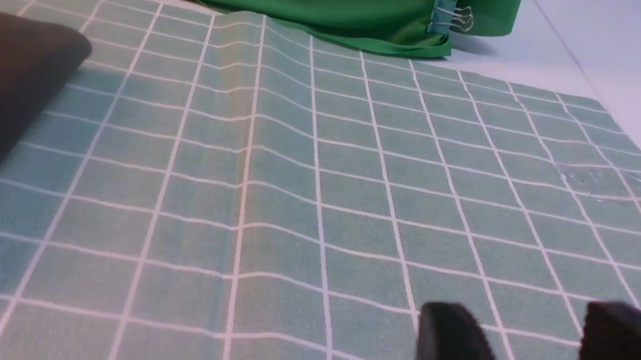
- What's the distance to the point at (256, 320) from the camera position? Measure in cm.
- Roughly 32.2 cm.
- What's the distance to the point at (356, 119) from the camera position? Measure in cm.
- Roughly 51.3 cm.
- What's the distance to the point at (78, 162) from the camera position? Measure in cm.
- Roughly 39.0 cm.
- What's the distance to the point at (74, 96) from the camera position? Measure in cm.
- Roughly 45.2 cm.
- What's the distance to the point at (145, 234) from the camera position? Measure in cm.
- Roughly 35.3 cm.
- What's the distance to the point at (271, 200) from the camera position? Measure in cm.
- Roughly 40.0 cm.
